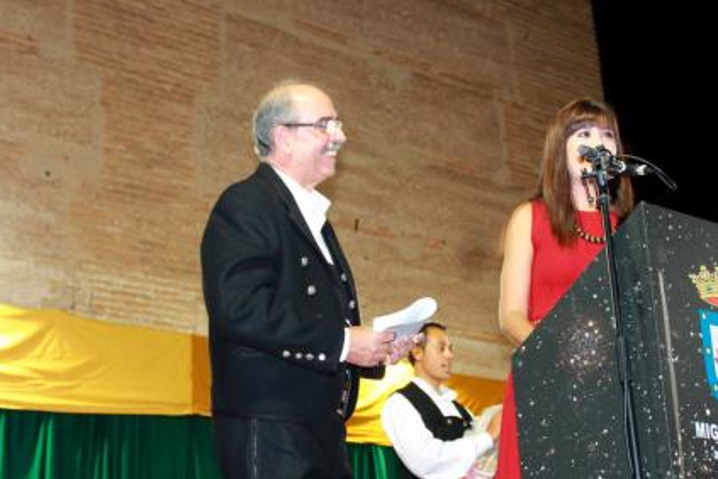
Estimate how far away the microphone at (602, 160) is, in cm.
305.7
